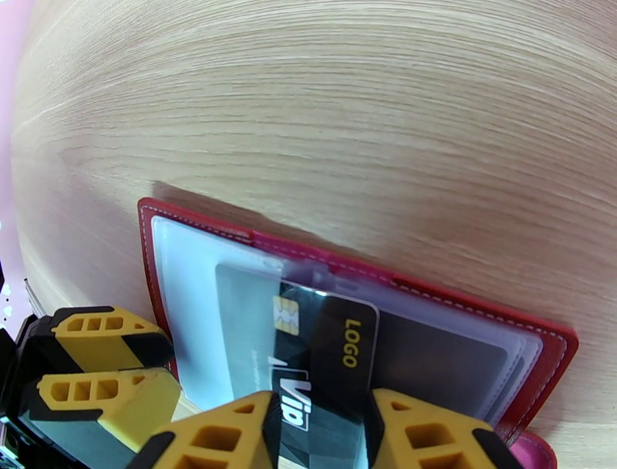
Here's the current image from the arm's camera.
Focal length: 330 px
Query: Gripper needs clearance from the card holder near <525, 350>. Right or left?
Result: Left
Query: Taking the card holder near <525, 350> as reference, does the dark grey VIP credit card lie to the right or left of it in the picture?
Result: Left
